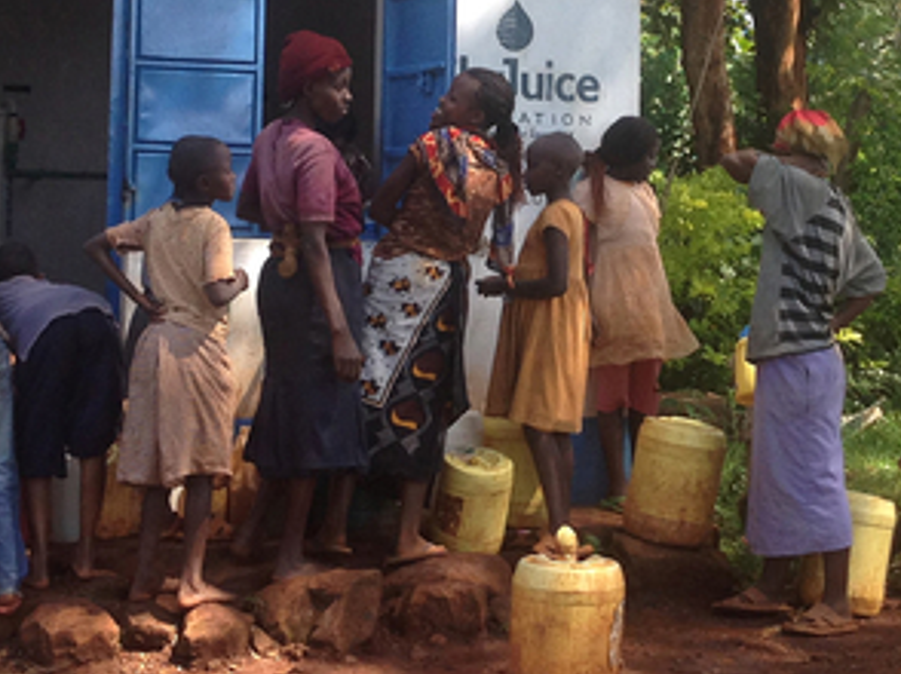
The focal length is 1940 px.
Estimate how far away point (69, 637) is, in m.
6.188
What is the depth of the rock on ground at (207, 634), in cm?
619.5
